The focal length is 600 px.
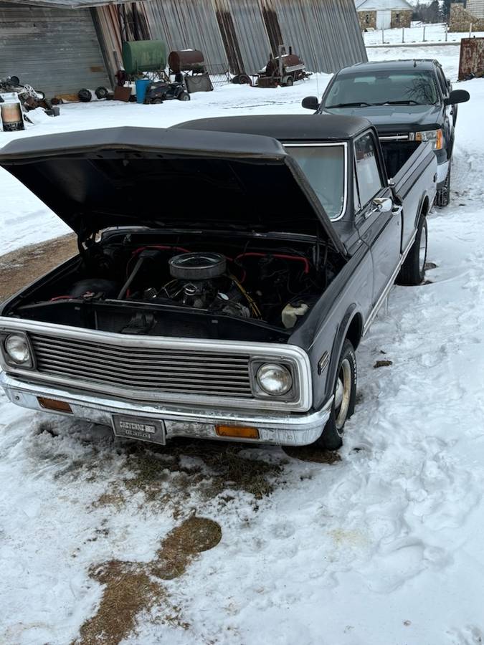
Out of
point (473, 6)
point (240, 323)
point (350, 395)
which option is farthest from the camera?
point (473, 6)

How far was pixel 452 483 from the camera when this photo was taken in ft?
10.5

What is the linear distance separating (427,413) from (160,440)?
5.61 feet

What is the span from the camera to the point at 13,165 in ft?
11.6

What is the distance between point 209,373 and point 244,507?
75 cm

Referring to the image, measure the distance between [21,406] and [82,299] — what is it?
855 millimetres

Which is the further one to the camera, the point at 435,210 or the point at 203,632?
the point at 435,210

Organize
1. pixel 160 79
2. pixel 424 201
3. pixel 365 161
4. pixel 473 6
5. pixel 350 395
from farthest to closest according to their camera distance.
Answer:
pixel 473 6
pixel 160 79
pixel 424 201
pixel 365 161
pixel 350 395

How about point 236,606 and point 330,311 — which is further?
point 330,311

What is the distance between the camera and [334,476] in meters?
3.36

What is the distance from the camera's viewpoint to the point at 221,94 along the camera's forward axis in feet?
74.9

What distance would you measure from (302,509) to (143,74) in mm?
21977

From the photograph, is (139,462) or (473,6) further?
(473,6)

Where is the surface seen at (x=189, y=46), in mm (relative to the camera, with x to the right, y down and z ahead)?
(-2122, -11206, 24516)

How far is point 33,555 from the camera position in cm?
296

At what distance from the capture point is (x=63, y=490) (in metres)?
3.39

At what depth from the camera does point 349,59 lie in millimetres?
29531

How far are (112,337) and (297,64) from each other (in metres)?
24.4

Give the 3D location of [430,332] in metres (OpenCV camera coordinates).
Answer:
(1.54, 0.08, 4.93)

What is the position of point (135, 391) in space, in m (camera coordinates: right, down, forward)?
(-0.56, 0.36, 3.19)

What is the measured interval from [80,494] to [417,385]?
2.31m

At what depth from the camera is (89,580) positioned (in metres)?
2.80

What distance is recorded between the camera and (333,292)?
132 inches
